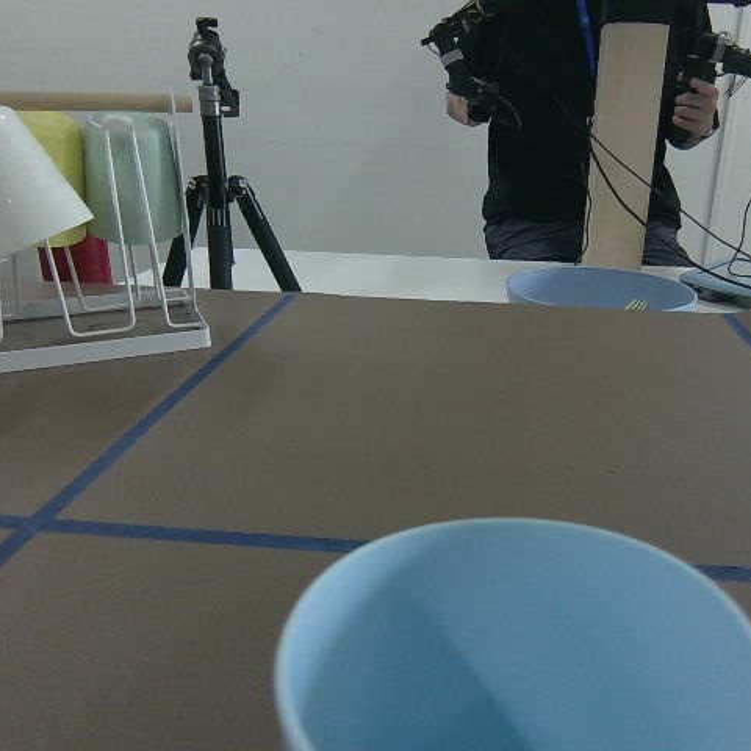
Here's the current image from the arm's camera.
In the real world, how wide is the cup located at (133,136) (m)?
Close to 0.063 m.

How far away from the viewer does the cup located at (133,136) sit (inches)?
Depth: 19.8 in.

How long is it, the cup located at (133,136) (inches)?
Somewhere around 3.5 in.

